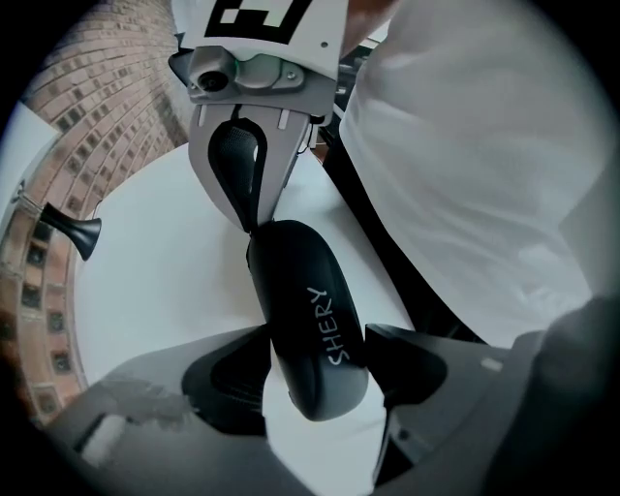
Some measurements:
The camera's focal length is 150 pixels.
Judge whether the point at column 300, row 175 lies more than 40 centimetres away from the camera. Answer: No
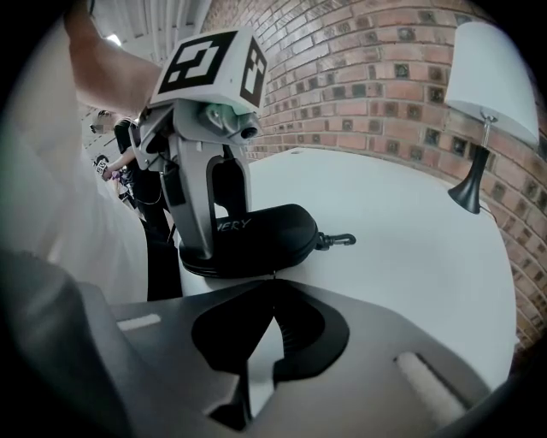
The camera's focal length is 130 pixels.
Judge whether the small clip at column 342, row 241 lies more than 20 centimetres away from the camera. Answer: No
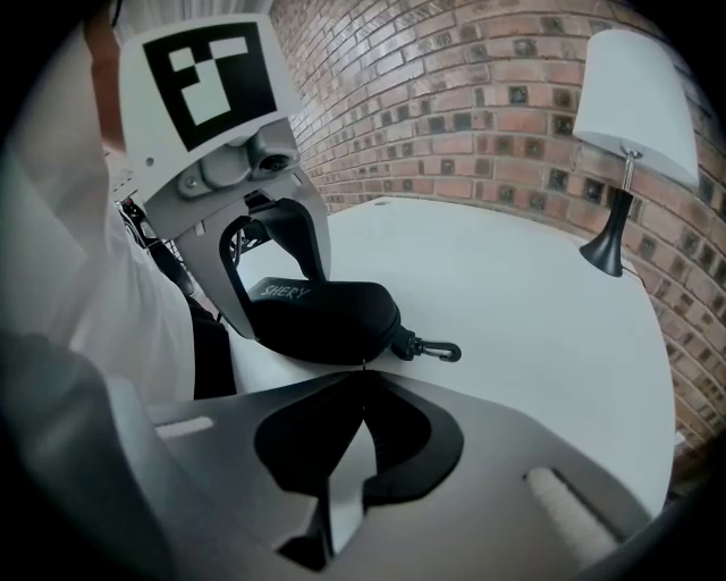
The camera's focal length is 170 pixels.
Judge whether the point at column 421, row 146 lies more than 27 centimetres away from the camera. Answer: Yes
